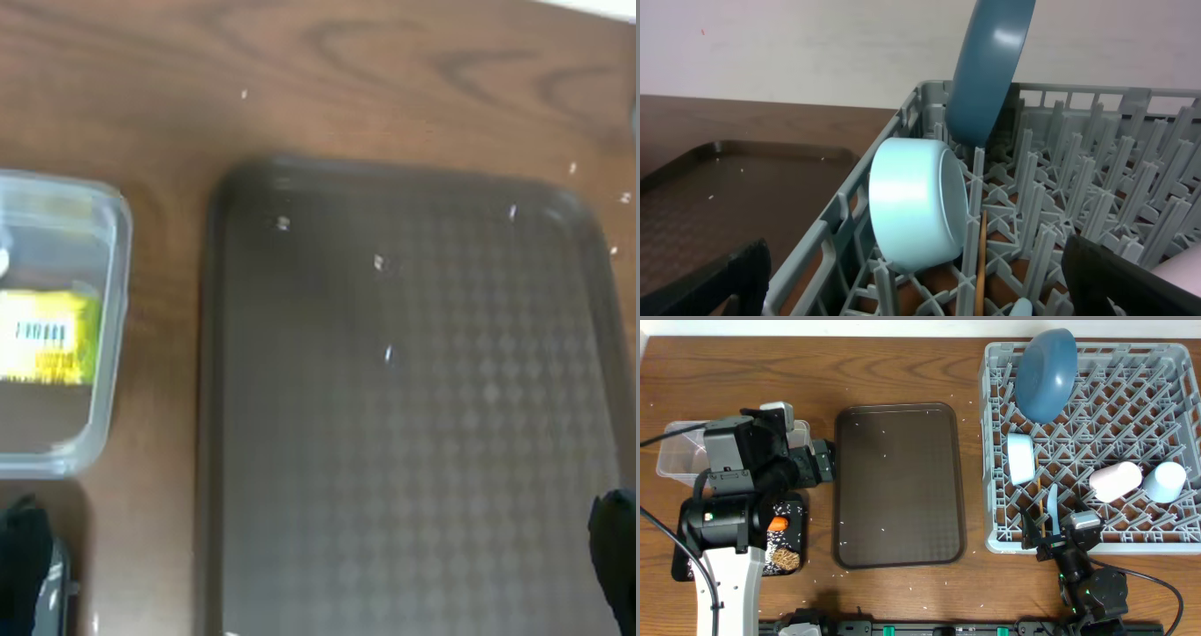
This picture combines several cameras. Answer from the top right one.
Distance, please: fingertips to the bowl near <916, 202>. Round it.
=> 11 cm.
